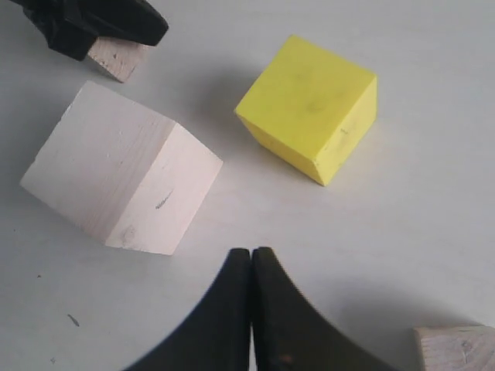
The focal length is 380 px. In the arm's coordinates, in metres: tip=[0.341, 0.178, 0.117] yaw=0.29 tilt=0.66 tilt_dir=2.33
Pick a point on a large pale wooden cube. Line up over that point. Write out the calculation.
Large pale wooden cube: at (117, 168)
Spot straight below the gripper: (314, 267)
Gap right in the picture ~ -0.102 m
Gap up in the picture ~ 0.056 m
Picture right, in the arm's axes = (cos(yaw), sin(yaw)) = (cos(0.29), sin(0.29)) = (0.958, 0.286)
Picture up, in the arm's axes = (-sin(yaw), cos(yaw)) = (-0.286, 0.958)
Move = gap right * picture right + gap up * picture up = -0.102 * (0.958, 0.286) + 0.056 * (-0.286, 0.958) = (-0.114, 0.024) m
Target = tip + move = (0.341, 0.178) + (-0.114, 0.024) = (0.227, 0.202) m
Distance to move = sqrt((-0.114)**2 + 0.024**2) = 0.116 m
Lined up before the move (within 0.02 m)? 0.116 >= 0.02, so no
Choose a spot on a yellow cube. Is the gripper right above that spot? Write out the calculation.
Yellow cube: at (308, 108)
Spot straight below the gripper: (314, 267)
Gap right in the picture ~ 0.007 m
Gap up in the picture ~ 0.089 m
Picture right, in the arm's axes = (cos(yaw), sin(yaw)) = (cos(0.29), sin(0.29)) = (0.958, 0.286)
Picture up, in the arm's axes = (-sin(yaw), cos(yaw)) = (-0.286, 0.958)
Move = gap right * picture right + gap up * picture up = 0.007 * (0.958, 0.286) + 0.089 * (-0.286, 0.958) = (-0.019, 0.087) m
Target = tip + move = (0.341, 0.178) + (-0.019, 0.087) = (0.322, 0.265) m
Distance to move = sqrt((-0.019)**2 + 0.087**2) = 0.089 m
Lined up (within 0.02 m)? 0.089 >= 0.02, so no
